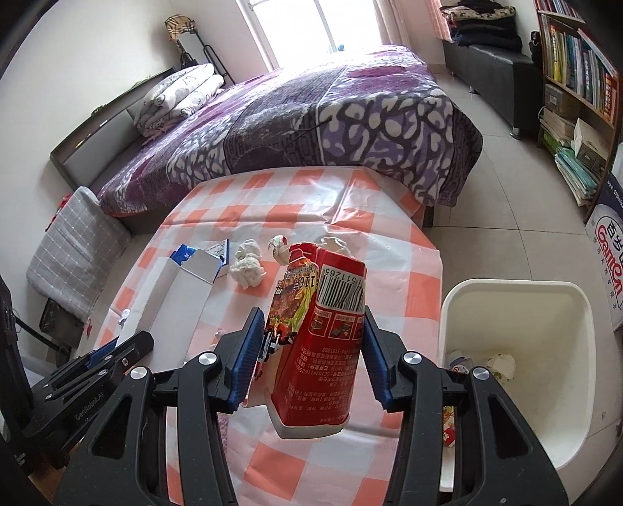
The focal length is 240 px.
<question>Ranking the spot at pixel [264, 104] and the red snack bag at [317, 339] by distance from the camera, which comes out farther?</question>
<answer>spot at pixel [264, 104]</answer>
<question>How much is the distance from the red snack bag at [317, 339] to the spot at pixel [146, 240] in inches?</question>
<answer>55.3</answer>
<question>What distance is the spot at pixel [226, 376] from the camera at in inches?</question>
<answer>2.7</answer>
